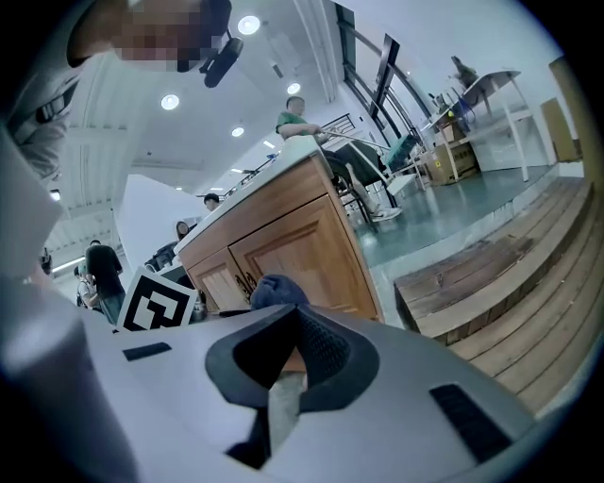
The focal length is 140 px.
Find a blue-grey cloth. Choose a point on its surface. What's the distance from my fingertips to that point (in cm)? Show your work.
Where the fingertips would meet: pixel (290, 304), depth ≈ 10.7 cm
Blue-grey cloth: pixel (276, 289), depth ≈ 18.7 cm
Forward = object depth - fingertip depth = 18.7 - 10.7 = 8.0 cm
Right of the fingertips ≈ -2.5 cm
Down from the fingertips ≈ 1.8 cm
Distance = √(forward² + right² + down²) = √(8.0² + (-2.5)² + 1.8²) = 8.6 cm
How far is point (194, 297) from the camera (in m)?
0.109
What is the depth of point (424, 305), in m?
0.384
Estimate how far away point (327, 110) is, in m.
4.663
